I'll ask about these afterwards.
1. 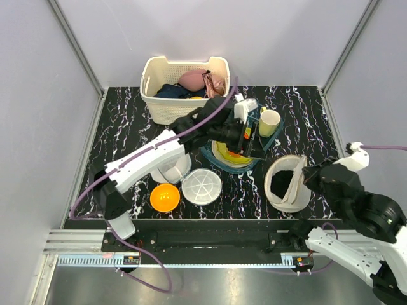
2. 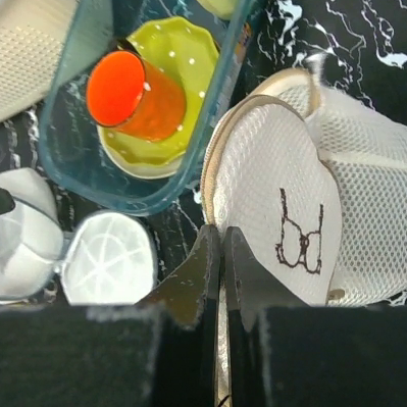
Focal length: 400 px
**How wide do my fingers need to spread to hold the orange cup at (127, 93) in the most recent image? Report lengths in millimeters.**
about 81 mm

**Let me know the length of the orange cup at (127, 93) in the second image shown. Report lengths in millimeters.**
about 115 mm

